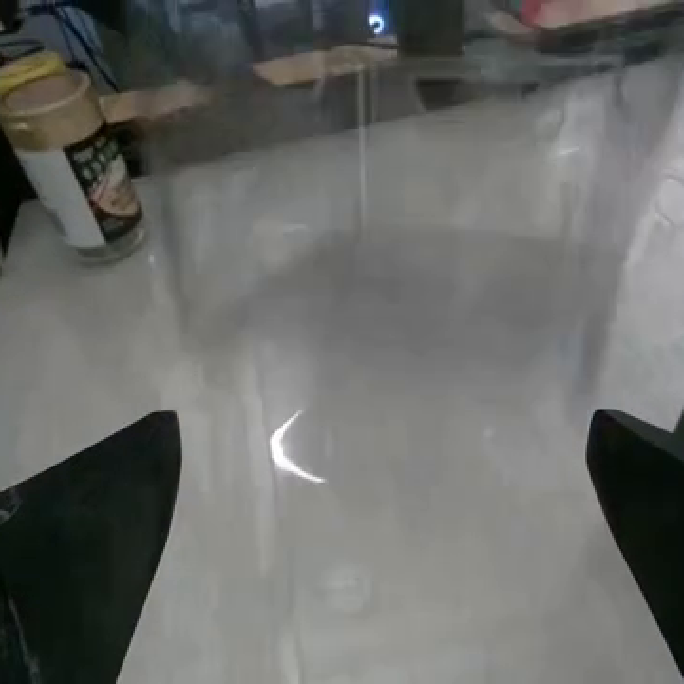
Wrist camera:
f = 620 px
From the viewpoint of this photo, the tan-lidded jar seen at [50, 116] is 36.1cm away.
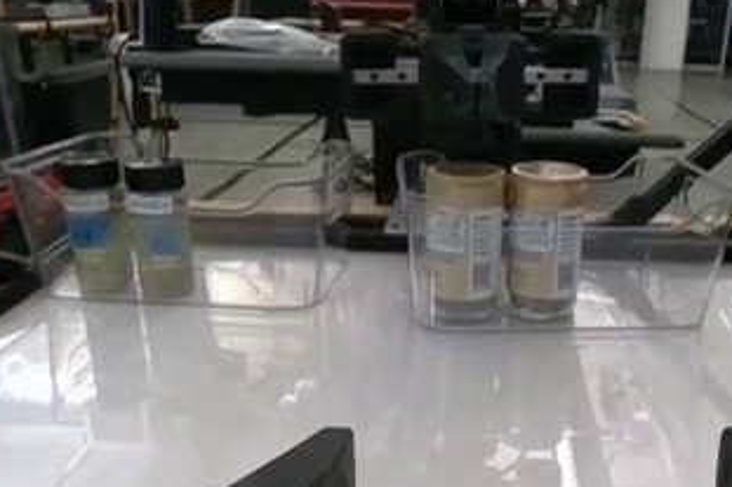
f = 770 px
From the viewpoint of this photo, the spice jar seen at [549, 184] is 55.9cm away.
